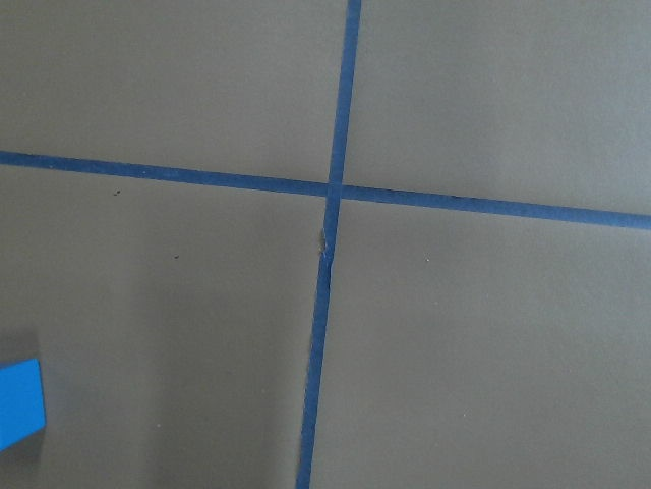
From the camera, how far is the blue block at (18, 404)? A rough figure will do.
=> 31 cm
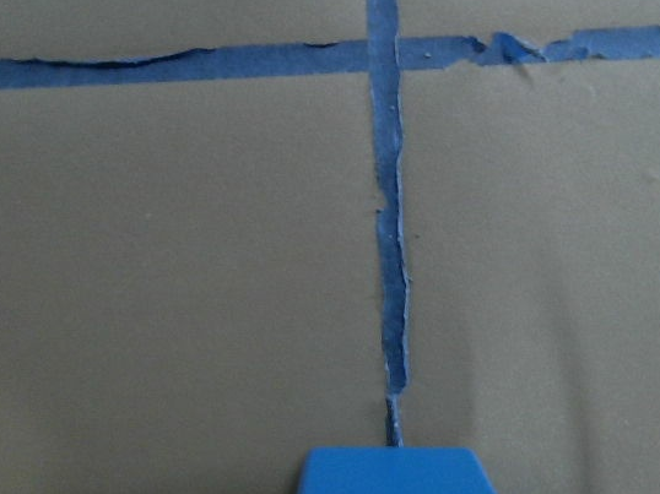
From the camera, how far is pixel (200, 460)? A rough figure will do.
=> 18 cm
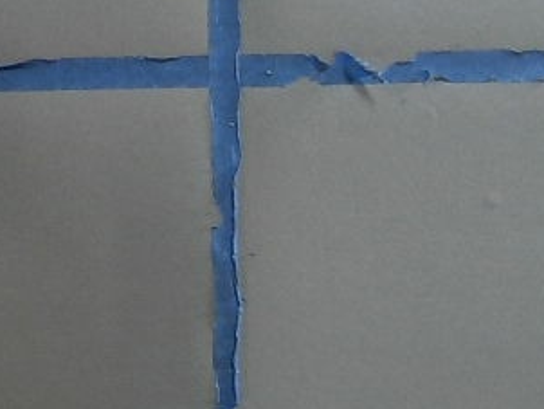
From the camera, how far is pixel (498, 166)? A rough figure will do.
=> 26 cm
